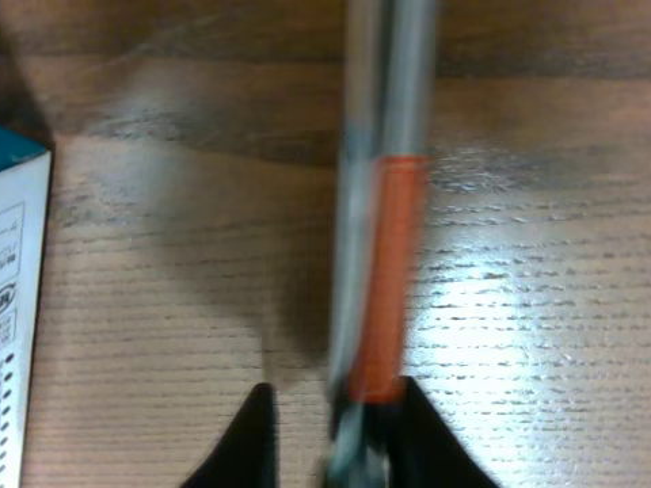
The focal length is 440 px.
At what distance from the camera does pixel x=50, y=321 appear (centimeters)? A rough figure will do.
10 cm

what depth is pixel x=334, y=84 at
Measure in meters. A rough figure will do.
0.07 m

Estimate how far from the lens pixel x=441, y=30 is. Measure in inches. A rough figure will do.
3 in

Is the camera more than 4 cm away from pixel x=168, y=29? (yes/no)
Yes

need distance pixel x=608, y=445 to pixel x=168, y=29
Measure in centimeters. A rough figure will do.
13 cm

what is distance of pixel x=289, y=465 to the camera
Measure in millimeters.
122 mm

